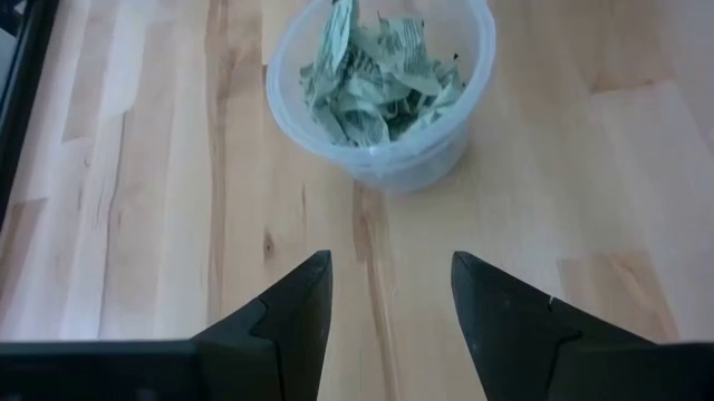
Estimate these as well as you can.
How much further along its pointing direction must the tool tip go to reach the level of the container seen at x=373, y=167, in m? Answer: 0.061
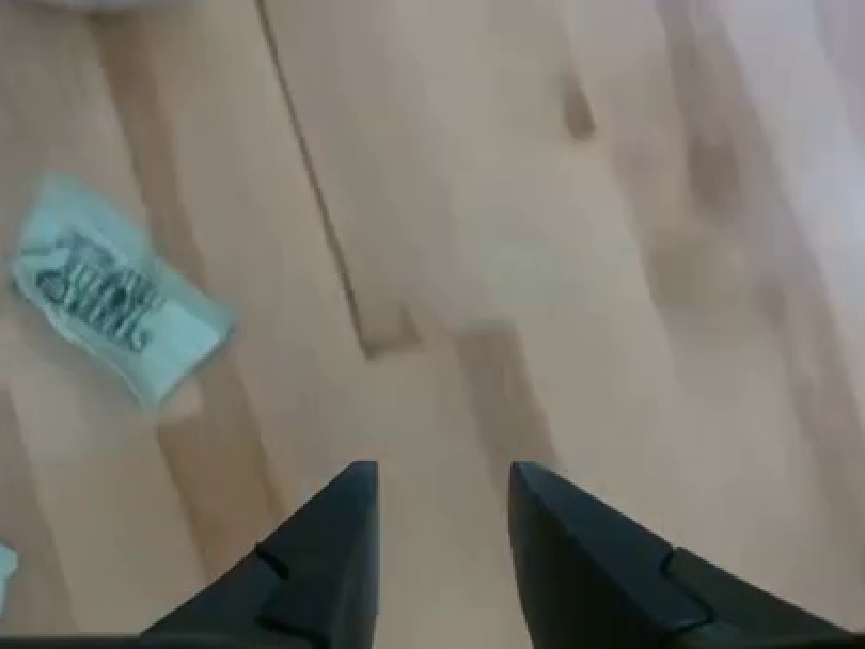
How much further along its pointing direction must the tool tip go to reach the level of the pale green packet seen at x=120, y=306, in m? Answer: 0.072
